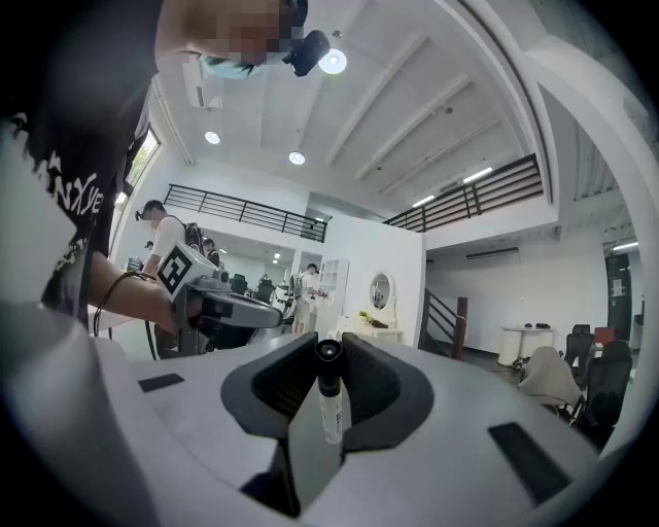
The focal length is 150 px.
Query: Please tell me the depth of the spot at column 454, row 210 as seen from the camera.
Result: Estimated at 283 cm.
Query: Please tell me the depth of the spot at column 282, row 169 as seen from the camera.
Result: Estimated at 558 cm.
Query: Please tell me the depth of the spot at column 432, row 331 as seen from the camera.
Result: Estimated at 366 cm.
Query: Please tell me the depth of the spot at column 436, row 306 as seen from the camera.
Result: Estimated at 352 cm.
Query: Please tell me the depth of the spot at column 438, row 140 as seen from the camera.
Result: Estimated at 383 cm.
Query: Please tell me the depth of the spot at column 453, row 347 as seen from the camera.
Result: Estimated at 224 cm.
